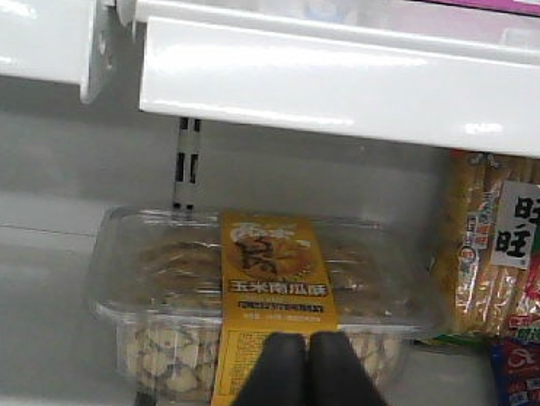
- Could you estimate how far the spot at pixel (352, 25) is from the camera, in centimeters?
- approx. 22.7 centimeters
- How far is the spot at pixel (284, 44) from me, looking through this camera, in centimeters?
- approx. 21.5 centimeters
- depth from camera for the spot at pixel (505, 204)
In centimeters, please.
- approx. 57.0 centimeters
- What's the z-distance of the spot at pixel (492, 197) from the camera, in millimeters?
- approx. 571 millimeters
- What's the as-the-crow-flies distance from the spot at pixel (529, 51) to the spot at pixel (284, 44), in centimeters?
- approx. 7.9 centimeters
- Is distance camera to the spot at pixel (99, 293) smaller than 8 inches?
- no
